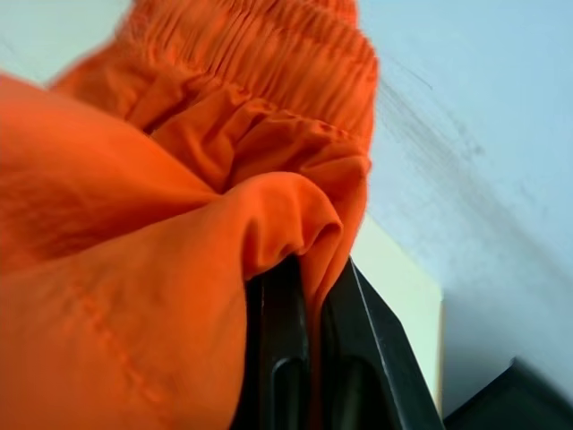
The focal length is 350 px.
[request] depth of the point at (450, 256)
A: 679 mm
B: 320 mm
C: 151 mm
[reply] A
[request] Which is nearer in depth, the point at (500, 168) or the point at (297, 171)?
A: the point at (297, 171)
B: the point at (500, 168)
[reply] A
[request] Give the depth of the point at (317, 169) relative to the camera.
A: 83 mm
B: 39 mm
[reply] A
[request] How far is the point at (352, 38) from where the picture was taken?
A: 68 mm
B: 35 mm
C: 48 mm
D: 95 mm
[reply] D
[request] Quick one: depth of the point at (51, 316)?
A: 65 mm
B: 101 mm
C: 157 mm
D: 244 mm
[reply] A
[request] What's the camera depth reading for the point at (190, 103)?
A: 98 mm
B: 153 mm
[reply] A
